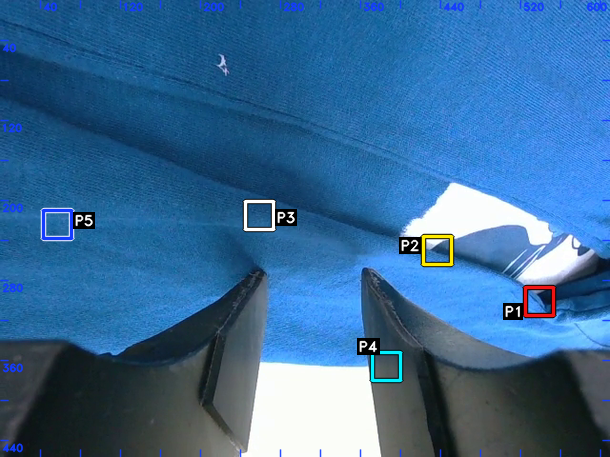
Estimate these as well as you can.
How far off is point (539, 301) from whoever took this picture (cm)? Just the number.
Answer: 20.8
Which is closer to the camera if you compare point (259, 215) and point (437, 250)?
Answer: point (259, 215)
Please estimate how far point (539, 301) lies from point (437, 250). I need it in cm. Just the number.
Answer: 8.6
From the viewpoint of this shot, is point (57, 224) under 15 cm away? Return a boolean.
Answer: True
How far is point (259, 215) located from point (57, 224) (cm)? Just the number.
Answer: 6.0
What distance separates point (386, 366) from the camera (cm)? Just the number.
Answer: 9.6
